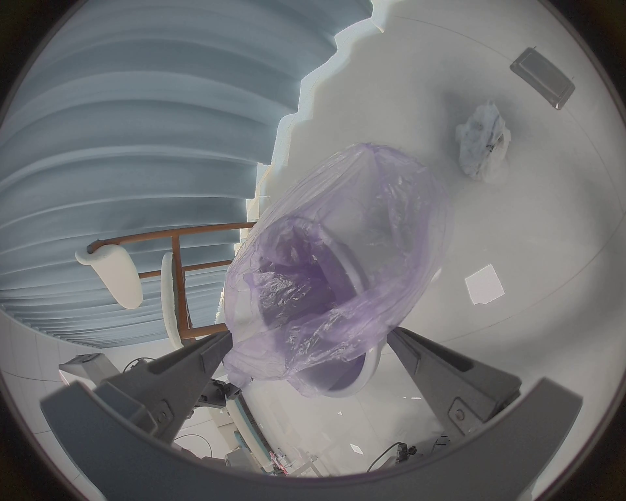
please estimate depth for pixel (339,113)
Around 37.3 centimetres.
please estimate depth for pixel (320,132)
Around 43.2 centimetres.
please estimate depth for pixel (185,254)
Around 81.3 centimetres.
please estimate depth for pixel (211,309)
Around 200.5 centimetres.
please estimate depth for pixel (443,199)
Around 24.3 centimetres.
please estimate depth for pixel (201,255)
Around 87.9 centimetres.
